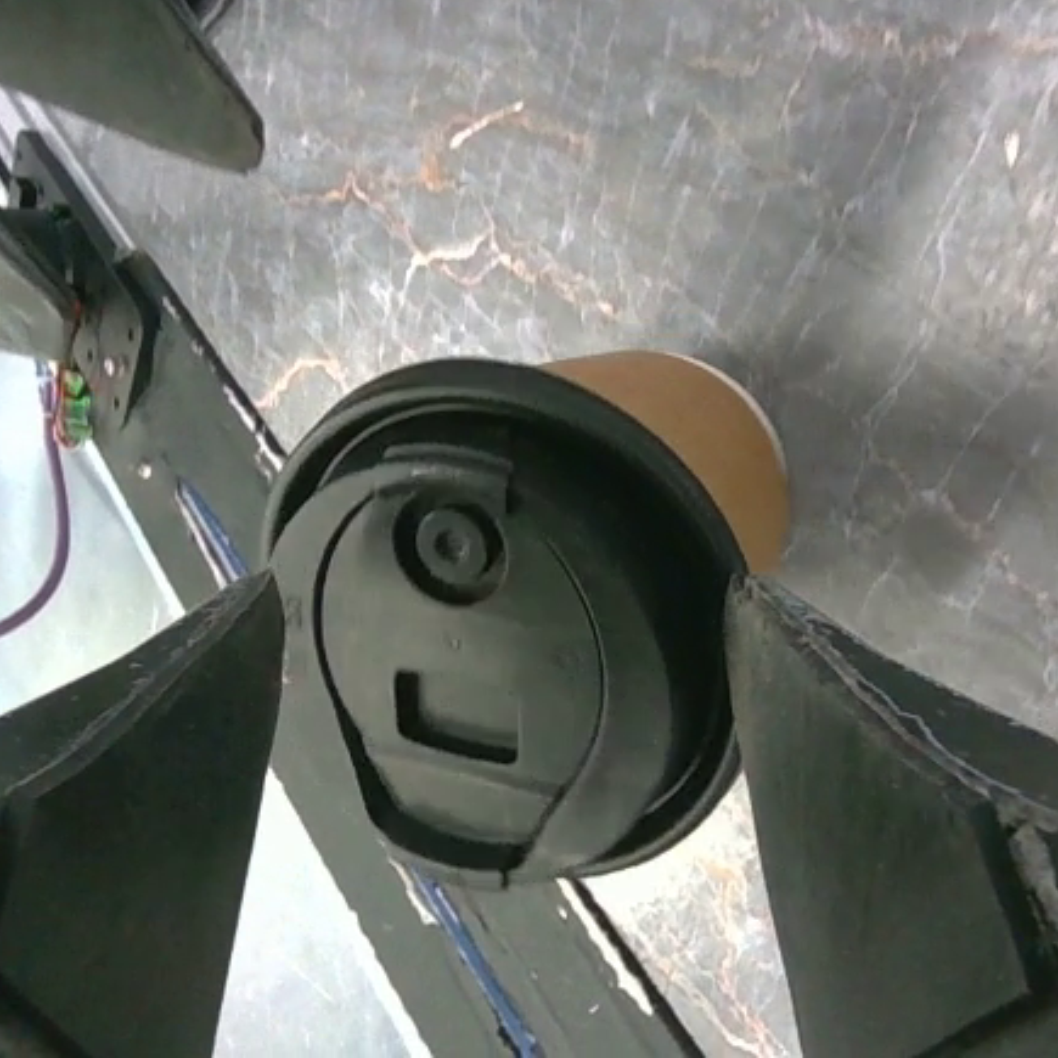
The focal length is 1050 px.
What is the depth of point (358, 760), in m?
0.182
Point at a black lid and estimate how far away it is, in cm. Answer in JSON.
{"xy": [499, 541], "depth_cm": 15.4}
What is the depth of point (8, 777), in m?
0.078
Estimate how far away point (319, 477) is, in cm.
17.1
